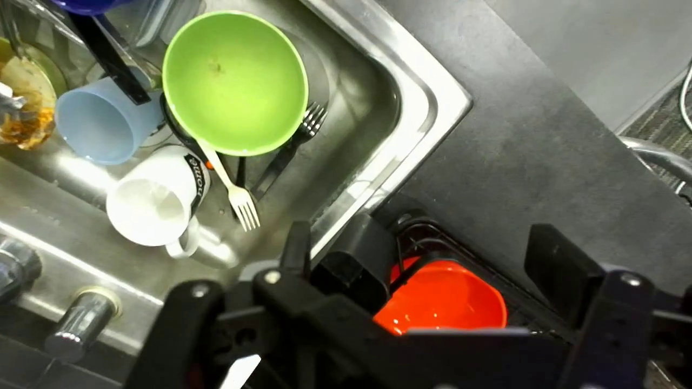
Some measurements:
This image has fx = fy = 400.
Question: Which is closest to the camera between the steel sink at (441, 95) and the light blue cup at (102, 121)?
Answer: the steel sink

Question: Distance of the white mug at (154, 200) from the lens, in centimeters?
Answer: 44.3 cm, roughly.

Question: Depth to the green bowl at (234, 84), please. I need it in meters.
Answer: Somewhere near 0.445 m.

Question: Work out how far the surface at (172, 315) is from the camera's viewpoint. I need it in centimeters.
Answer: The camera is 9.6 cm from the surface at (172, 315).

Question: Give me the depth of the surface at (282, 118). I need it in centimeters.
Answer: Looks like 43.8 cm.

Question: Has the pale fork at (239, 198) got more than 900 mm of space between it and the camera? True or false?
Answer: False.

